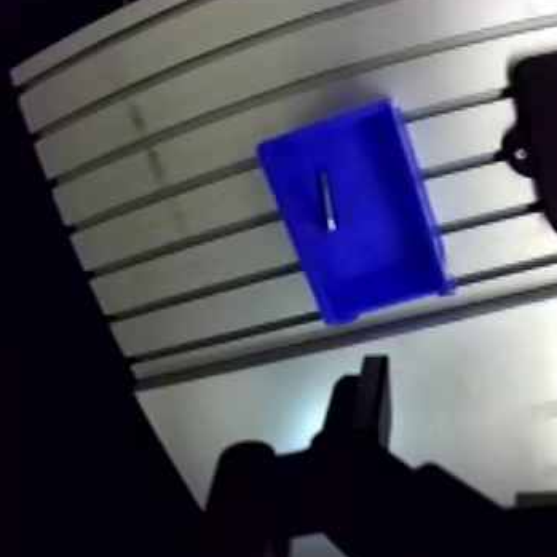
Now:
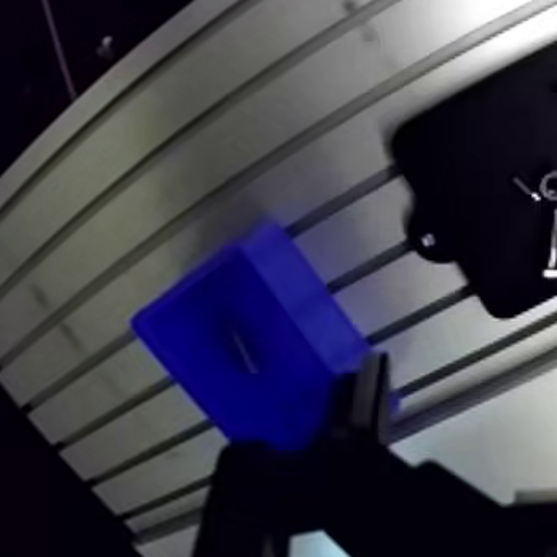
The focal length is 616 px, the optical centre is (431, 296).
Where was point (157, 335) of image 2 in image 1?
[275, 169]
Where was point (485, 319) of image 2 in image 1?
[545, 233]
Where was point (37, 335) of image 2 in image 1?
[115, 157]
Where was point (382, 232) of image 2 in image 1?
[481, 139]
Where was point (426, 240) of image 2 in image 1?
[519, 153]
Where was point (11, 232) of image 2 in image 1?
[130, 52]
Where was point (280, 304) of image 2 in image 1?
[405, 162]
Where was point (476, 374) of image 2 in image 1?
[519, 282]
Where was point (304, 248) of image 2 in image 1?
[412, 134]
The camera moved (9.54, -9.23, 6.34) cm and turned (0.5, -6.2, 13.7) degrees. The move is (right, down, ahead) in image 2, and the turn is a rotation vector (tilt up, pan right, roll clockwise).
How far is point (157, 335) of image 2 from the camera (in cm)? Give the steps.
In image 1: (275, 169)
Lens distortion: too large to triangulate
Depth ≈ 37.7 cm
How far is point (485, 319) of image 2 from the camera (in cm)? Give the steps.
In image 1: (545, 233)
Lens distortion: small
Without the rotation = (545, 233) rotated by (-0.5, 6.2, -13.7) degrees = (597, 203)
Shift in y = 203 - 319 = -116 px
Pixels from centre = 203 - 296 = -93 px
Depth = (focal length * move down - pixels from centre * move ahead) / shift = (616 * (-9.23) - (-93) * 6.34) / (-116) = (-5685.68 - (-589.62)) / (-116) = -5096.06 / (-116) = 43.9 cm
